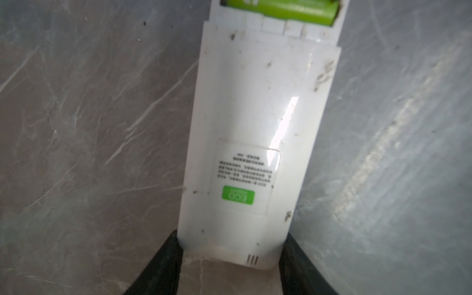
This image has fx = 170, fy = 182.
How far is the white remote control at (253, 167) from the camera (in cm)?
7.3
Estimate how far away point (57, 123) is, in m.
0.152
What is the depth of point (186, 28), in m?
0.097
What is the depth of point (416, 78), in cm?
6.7
